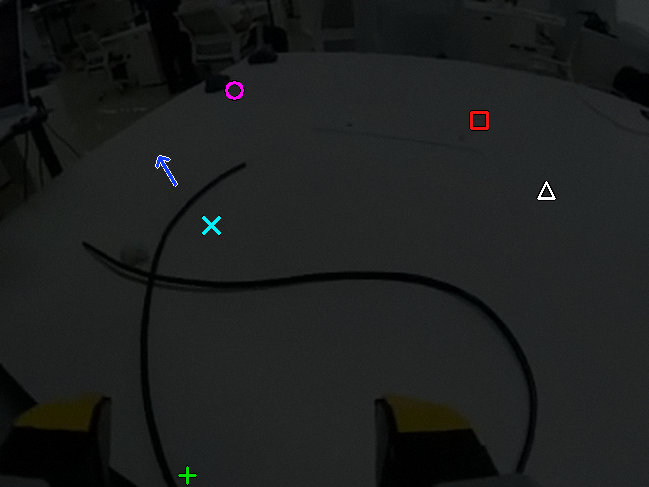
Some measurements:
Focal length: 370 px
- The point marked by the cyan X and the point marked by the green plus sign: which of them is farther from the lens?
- the point marked by the cyan X
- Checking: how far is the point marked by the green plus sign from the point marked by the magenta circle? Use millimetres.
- 867 mm
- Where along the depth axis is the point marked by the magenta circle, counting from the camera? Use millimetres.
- 866 mm
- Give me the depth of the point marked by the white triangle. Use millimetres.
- 462 mm
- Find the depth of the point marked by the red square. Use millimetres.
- 643 mm
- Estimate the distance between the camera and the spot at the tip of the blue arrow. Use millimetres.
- 603 mm
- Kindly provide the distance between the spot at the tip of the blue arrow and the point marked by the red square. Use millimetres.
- 602 mm
